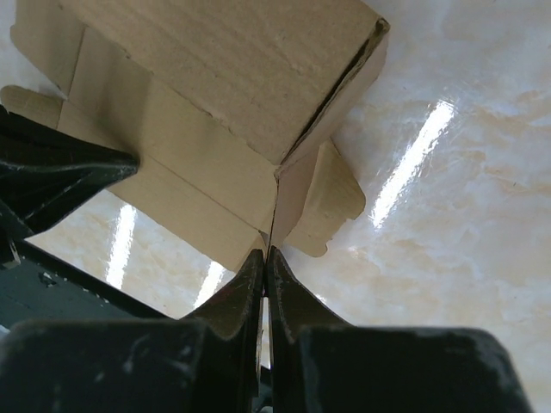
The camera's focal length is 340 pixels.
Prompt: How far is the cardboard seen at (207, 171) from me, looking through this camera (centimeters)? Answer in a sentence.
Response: The range from the camera to the cardboard seen at (207, 171) is 24.1 cm.

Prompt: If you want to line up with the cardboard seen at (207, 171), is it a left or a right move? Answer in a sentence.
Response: In this image, the cardboard seen at (207, 171) sits on the gripper's left.

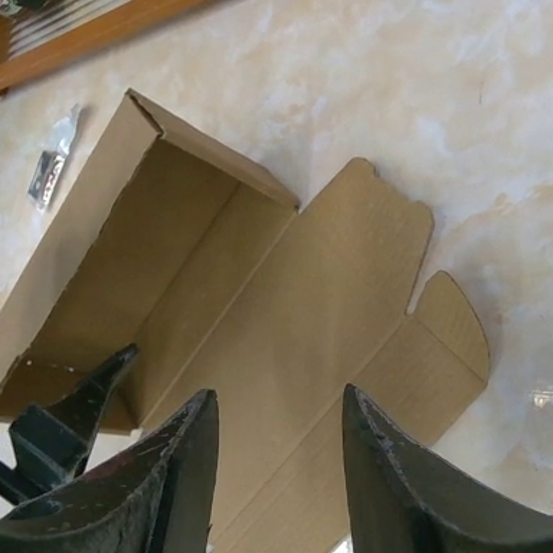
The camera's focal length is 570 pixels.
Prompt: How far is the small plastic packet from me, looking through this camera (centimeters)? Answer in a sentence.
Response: The range from the camera to the small plastic packet is 47.4 cm.

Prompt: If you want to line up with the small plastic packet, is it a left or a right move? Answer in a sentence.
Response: In this image, the small plastic packet sits on the gripper's left.

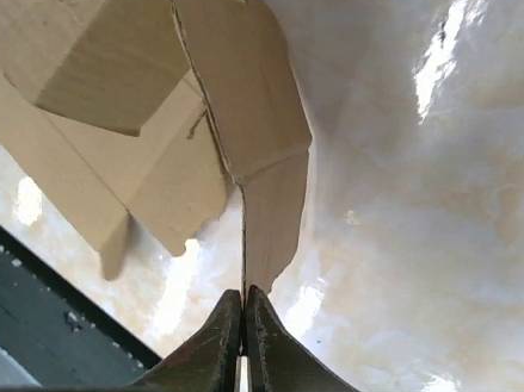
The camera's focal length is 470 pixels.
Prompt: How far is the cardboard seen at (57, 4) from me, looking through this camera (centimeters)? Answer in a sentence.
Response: The range from the camera to the cardboard seen at (57, 4) is 11.0 cm.

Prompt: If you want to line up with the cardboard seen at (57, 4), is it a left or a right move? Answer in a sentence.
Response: In this image, the cardboard seen at (57, 4) sits on the gripper's left.

